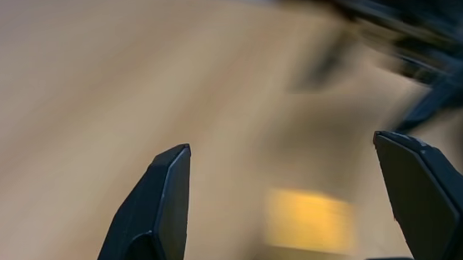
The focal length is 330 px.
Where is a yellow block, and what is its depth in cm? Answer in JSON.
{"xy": [304, 221], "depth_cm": 33.8}
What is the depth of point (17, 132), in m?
0.408
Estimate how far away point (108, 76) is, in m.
0.485
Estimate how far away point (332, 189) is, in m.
0.364
